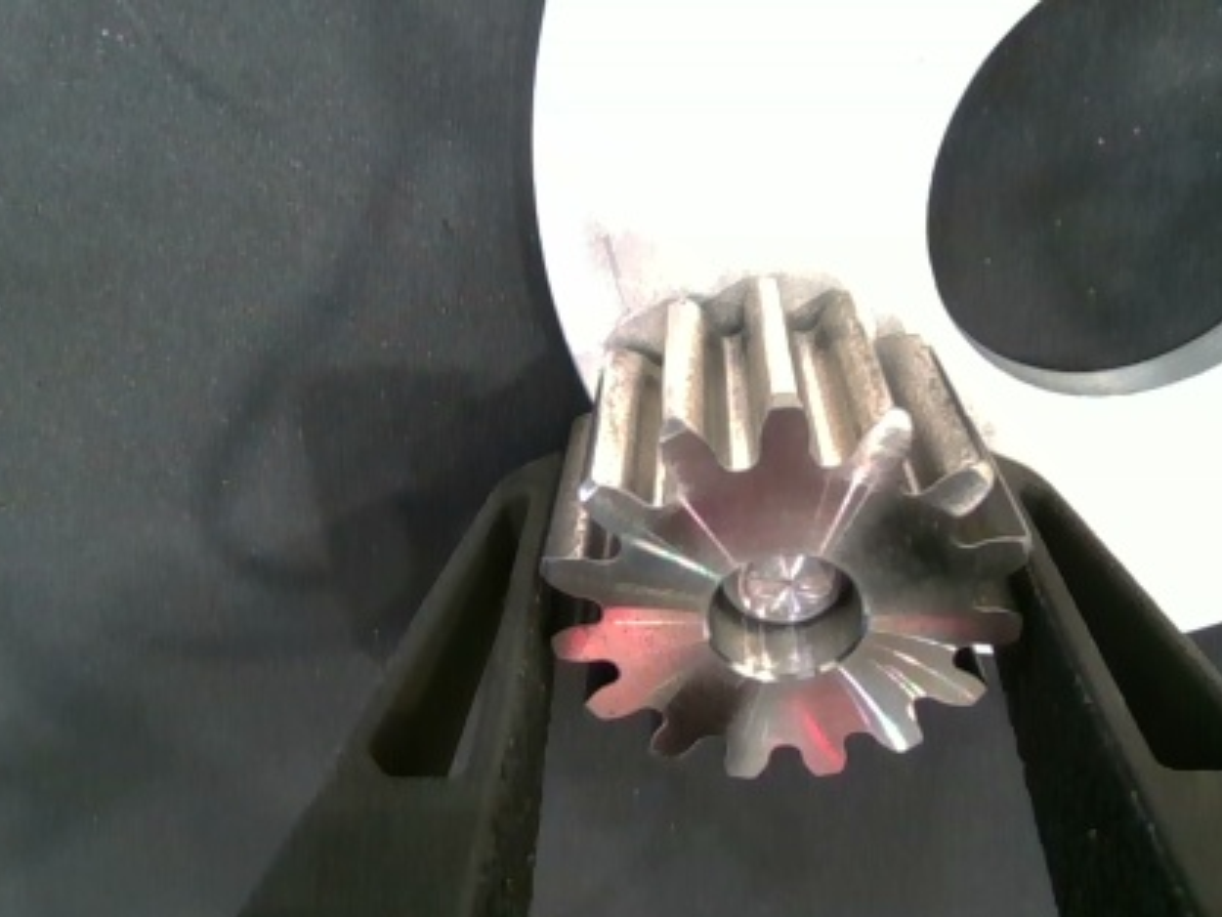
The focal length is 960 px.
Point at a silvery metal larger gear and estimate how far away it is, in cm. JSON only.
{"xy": [789, 525], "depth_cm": 9.4}
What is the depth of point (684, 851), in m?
0.183
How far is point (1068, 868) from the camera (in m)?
0.088
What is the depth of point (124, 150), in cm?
10.9
